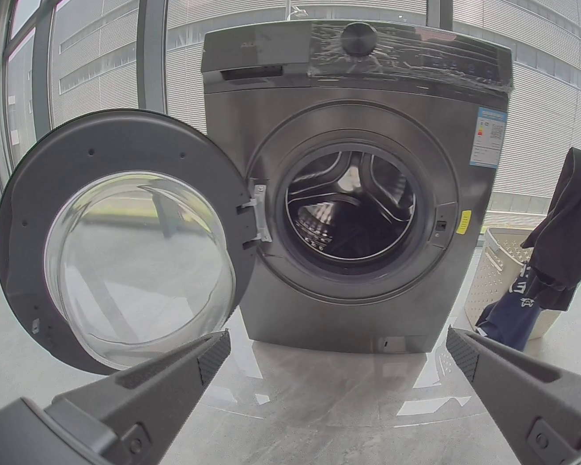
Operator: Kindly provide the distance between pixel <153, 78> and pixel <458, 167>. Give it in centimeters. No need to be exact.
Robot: Around 146 centimeters.
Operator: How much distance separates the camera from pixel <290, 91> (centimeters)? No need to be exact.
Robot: Roughly 36 centimeters.
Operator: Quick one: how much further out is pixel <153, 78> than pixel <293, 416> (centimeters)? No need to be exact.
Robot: I'd say 52 centimeters.
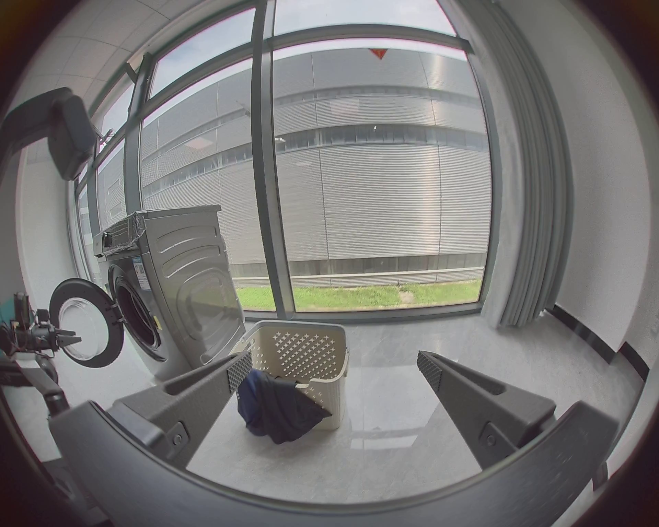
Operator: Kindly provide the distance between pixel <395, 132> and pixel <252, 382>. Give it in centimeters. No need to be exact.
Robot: Around 133 centimeters.
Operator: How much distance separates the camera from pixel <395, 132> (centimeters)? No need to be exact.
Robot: Roughly 87 centimeters.
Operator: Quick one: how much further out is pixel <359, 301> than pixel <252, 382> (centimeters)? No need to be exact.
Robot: I'd say 79 centimeters.
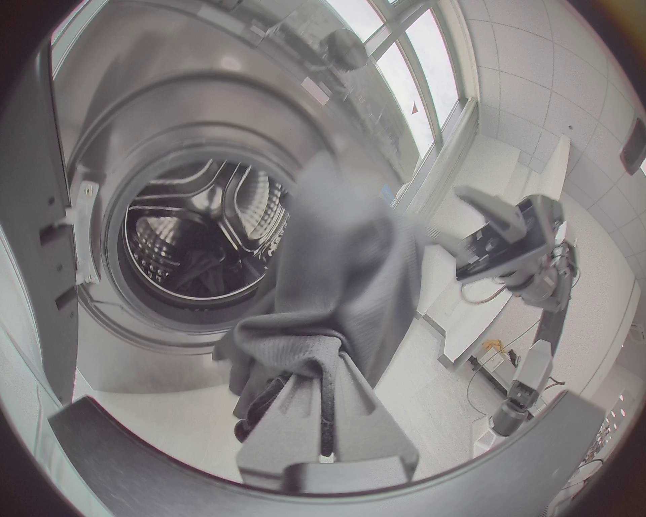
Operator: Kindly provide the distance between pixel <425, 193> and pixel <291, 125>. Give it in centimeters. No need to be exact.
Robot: Around 197 centimeters.
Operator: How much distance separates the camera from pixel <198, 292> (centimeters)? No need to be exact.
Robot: Roughly 33 centimeters.
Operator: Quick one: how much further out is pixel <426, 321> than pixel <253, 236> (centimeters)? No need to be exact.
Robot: I'd say 167 centimeters.
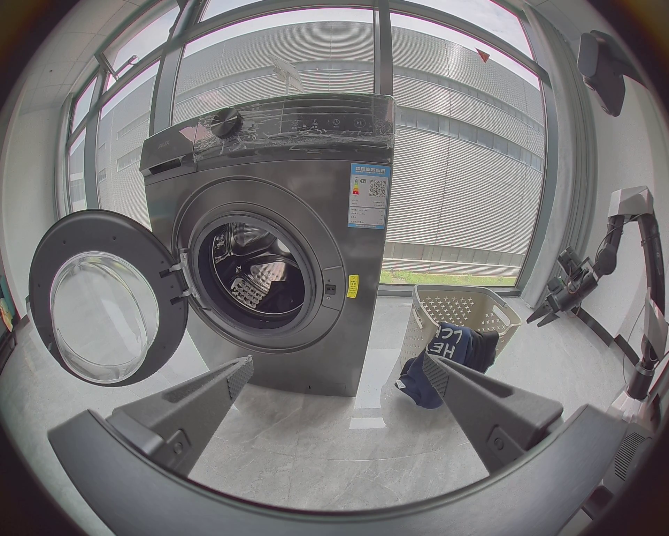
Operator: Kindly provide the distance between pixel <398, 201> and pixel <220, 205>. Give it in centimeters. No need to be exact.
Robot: Around 98 centimeters.
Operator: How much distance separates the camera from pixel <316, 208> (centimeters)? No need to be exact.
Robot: Roughly 31 centimeters.
